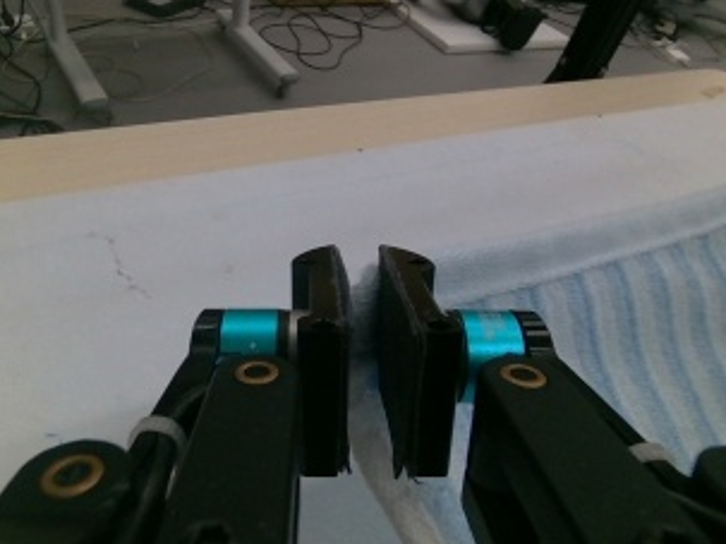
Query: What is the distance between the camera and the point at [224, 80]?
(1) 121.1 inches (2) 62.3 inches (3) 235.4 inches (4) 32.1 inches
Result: (2)
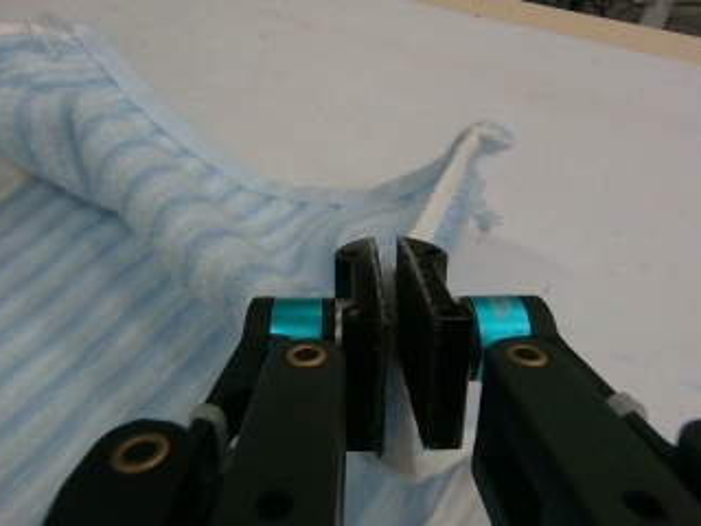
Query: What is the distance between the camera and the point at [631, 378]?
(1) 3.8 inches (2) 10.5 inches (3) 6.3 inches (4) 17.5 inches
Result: (3)
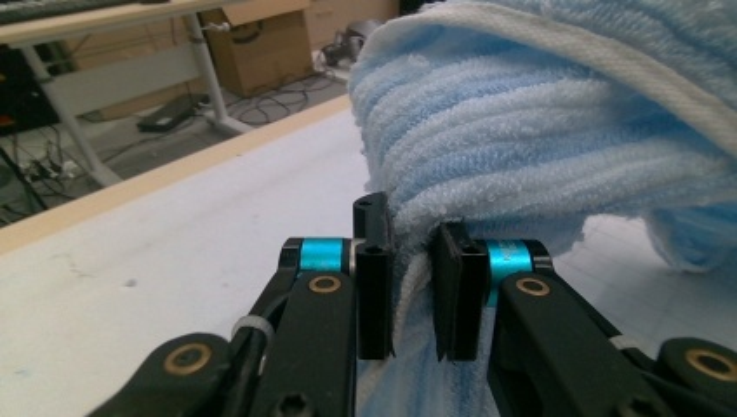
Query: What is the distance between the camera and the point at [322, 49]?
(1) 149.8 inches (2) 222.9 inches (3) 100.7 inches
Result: (3)
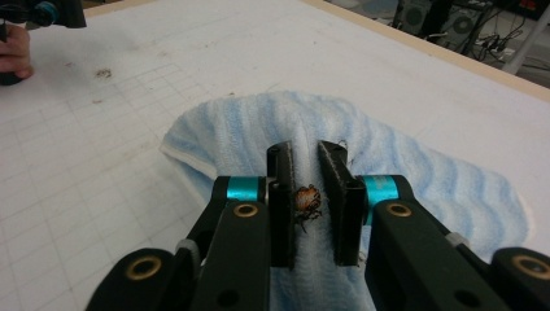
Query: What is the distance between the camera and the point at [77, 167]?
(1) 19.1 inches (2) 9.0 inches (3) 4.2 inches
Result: (2)
